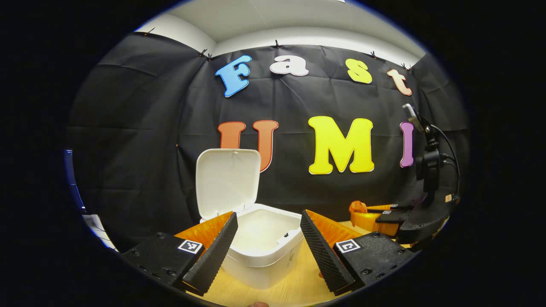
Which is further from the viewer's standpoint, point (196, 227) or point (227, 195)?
point (227, 195)

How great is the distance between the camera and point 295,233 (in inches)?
8.72

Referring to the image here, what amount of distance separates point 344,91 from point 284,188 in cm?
63.7

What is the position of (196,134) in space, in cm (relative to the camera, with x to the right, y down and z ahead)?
(-41.3, -12.8, 65.9)

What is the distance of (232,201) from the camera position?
0.32 metres

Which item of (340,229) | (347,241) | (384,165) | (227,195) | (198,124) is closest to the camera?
(347,241)

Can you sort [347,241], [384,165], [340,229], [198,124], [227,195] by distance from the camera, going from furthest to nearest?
[198,124] → [384,165] → [227,195] → [340,229] → [347,241]

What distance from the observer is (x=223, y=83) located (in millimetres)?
675

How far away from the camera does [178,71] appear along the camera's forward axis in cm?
53.5

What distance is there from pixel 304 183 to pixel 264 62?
2.673ft

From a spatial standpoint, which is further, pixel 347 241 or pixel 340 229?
pixel 340 229

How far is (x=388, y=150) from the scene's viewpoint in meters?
0.50

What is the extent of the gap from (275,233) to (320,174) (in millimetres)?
346

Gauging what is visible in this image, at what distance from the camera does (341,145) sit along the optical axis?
0.55 meters

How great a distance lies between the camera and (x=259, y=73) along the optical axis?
2.153ft

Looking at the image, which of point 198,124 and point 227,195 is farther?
point 198,124

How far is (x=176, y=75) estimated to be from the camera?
536mm

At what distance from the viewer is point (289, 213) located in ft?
1.09

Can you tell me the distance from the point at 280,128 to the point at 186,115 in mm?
556

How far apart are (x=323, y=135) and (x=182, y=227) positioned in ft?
3.17

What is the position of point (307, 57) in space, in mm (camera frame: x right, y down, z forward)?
(216, -681, 610)

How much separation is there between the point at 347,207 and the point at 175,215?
36.44 inches

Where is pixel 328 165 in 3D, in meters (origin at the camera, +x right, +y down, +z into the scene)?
(0.247, 0.050, 0.562)
